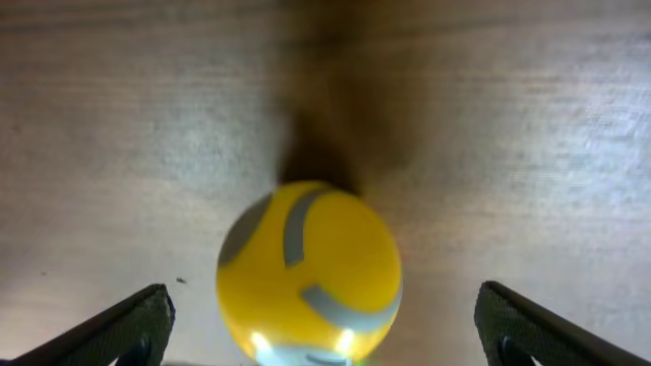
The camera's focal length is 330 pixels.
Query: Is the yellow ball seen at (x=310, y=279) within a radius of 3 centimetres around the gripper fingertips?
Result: Yep
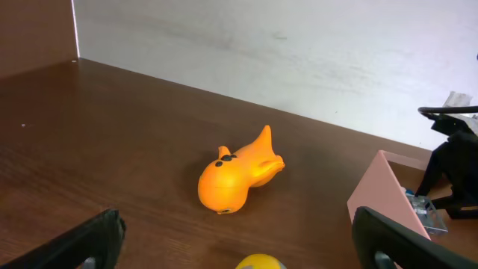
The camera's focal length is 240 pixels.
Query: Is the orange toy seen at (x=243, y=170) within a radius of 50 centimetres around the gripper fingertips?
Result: Yep
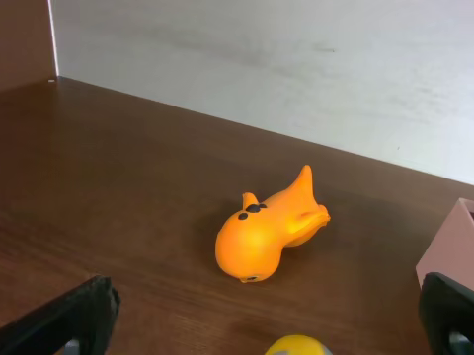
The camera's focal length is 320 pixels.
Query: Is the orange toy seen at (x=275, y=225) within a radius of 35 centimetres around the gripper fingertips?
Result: Yep
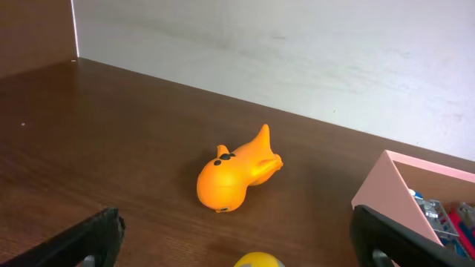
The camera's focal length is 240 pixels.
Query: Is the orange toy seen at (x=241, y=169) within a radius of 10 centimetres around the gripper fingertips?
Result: Nope
